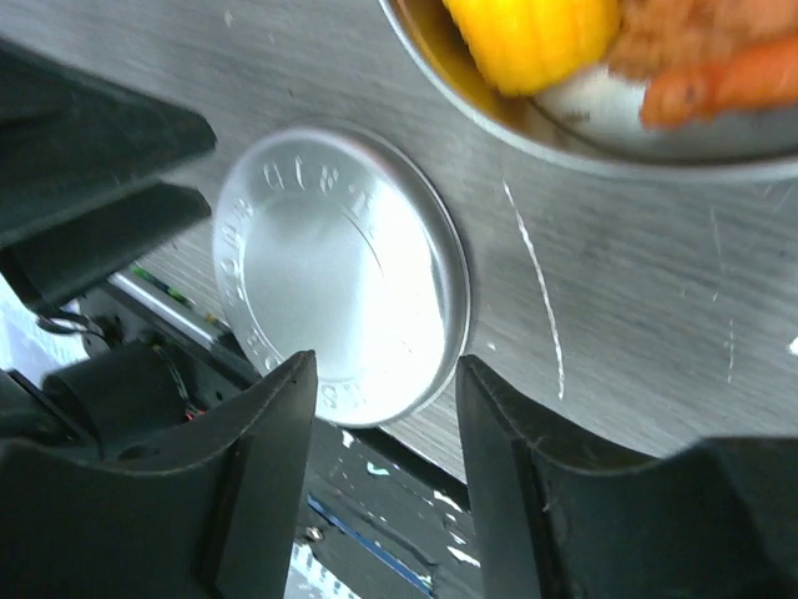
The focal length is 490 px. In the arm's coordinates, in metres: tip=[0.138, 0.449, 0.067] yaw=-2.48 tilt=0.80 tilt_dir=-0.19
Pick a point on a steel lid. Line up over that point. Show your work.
Steel lid: at (339, 256)
Going straight down, the gripper lands at: (445, 327)
Gap right in the picture: about -0.045 m
Gap up in the picture: about 0.022 m
Picture right, in the arm's axes = (cos(yaw), sin(yaw)) = (cos(-2.48), sin(-2.48)) = (-0.789, -0.614)
Picture up, in the arm's axes = (-sin(yaw), cos(yaw)) = (0.614, -0.789)
Move = gap right * picture right + gap up * picture up = -0.045 * (-0.789, -0.614) + 0.022 * (0.614, -0.789) = (0.049, 0.010) m
Goal = tip + move = (0.138, 0.449) + (0.049, 0.010) = (0.187, 0.459) m
Length of the move = sqrt(0.049^2 + 0.010^2) = 0.050 m
Lined up before the move (within 0.02 m)? 0.050 >= 0.02, so no
